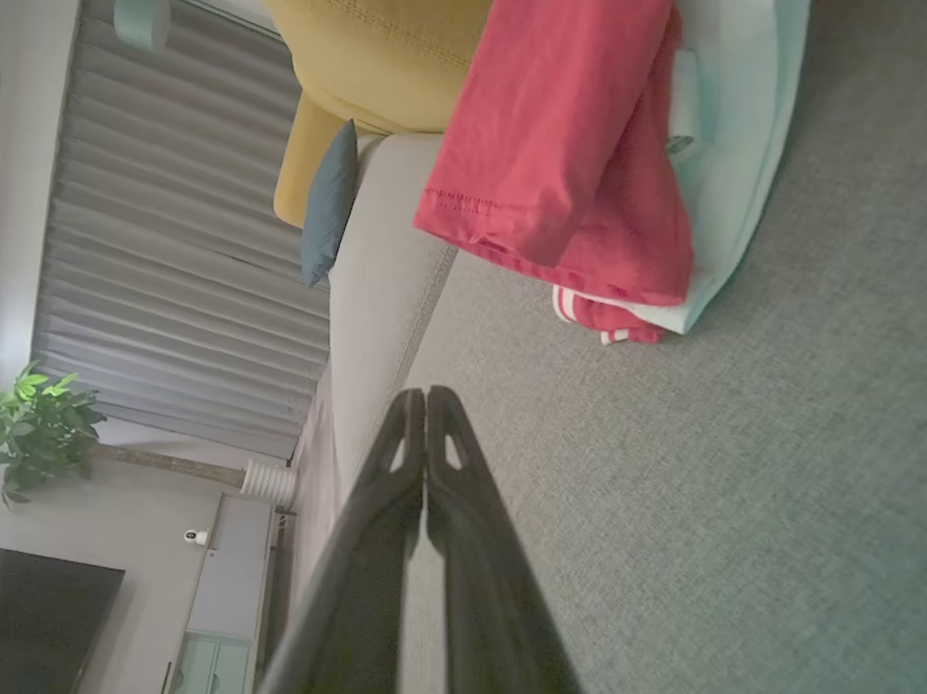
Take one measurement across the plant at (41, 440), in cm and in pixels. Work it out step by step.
Real size ~ 66.8 cm
Opposite edges: (16, 379), (56, 476)
Apparent size = sqrt((56 - 16)**2 + (476 - 379)**2) = 105 px
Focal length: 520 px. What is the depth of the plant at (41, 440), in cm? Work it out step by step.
Depth = focal length * real size / apparent size = 520 * 66.8 / 105 = 330.8 cm
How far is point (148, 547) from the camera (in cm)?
308.1
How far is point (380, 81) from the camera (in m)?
0.676
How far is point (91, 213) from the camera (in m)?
3.493
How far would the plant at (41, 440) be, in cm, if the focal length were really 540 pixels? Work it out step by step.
Depth = focal length * real size / apparent size = 540 * 66.8 / 105 = 343.5 cm
